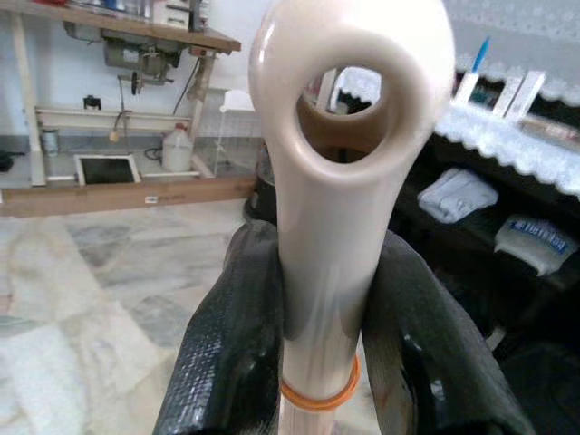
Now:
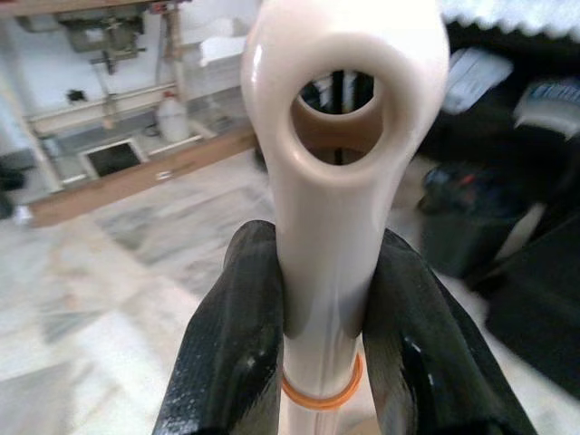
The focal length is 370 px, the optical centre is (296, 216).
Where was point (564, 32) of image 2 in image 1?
[550, 180]
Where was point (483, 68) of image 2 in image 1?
[472, 191]
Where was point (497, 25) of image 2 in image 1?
[495, 157]
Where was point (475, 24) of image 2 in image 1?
[476, 149]
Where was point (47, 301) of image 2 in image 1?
out of view
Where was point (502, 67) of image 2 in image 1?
[489, 195]
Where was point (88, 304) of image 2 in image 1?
[27, 310]
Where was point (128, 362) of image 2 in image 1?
[46, 387]
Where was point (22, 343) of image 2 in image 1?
out of view
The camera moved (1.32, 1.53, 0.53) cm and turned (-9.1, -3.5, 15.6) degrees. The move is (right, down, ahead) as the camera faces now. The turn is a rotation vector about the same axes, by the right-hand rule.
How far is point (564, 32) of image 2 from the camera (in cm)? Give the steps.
Match in image 1: (550, 180)
Lens distortion: small
Corrected for the turn = (550, 180) rotated by (9.1, 3.5, -15.6) degrees = (568, 39)
Parallax in y = 39 - 32 = 7 px, too small to triangulate
Depth ≈ 88.7 cm
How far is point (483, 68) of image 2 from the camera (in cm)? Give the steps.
Match in image 1: (472, 191)
Lens distortion: small
Corrected for the turn = (472, 191) rotated by (9.1, 3.5, -15.6) degrees = (485, 76)
Parallax in y = 76 - 68 = 8 px, too small to triangulate
Depth ≈ 105.0 cm
